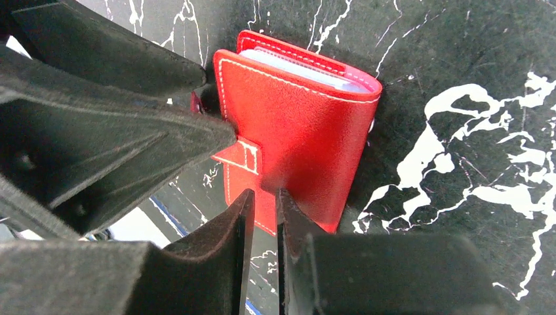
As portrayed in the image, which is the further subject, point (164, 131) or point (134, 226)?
point (134, 226)

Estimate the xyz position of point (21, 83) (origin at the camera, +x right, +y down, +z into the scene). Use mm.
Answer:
(-70, -21, 77)

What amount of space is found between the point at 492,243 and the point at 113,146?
155 millimetres

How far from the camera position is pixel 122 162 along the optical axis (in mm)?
114

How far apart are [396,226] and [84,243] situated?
0.438 ft

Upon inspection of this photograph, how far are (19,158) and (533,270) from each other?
0.618 feet

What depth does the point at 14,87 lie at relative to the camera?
76 mm

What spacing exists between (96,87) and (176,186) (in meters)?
0.196

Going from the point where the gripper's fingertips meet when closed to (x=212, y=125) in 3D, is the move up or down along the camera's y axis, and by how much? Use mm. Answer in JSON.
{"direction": "up", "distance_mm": 33}

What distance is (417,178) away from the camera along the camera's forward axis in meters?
0.120

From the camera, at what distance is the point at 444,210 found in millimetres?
119

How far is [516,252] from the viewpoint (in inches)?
4.24

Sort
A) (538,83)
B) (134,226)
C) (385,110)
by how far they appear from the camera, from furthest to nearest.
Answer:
(134,226), (385,110), (538,83)

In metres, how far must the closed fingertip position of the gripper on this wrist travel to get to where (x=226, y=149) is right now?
0.031

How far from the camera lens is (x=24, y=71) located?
79 mm

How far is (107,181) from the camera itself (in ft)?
0.400

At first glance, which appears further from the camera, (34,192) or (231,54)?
(231,54)

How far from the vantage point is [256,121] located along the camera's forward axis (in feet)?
0.431

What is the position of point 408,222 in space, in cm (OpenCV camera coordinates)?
(6.1, 2.9, 13.2)

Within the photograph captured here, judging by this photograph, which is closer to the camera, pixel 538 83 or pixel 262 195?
pixel 538 83

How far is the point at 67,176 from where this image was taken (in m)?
0.106

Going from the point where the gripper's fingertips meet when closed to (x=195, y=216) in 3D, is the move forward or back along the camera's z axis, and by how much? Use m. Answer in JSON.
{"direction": "forward", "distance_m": 0.137}

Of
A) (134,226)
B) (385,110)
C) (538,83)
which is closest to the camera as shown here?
(538,83)

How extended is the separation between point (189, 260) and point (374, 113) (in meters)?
0.088

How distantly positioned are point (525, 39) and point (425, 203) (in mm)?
68

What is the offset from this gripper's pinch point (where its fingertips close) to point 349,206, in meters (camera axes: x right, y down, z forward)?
(0.046, 0.007, 0.002)

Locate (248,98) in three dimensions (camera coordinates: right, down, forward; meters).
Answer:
(-0.013, -0.027, 0.127)
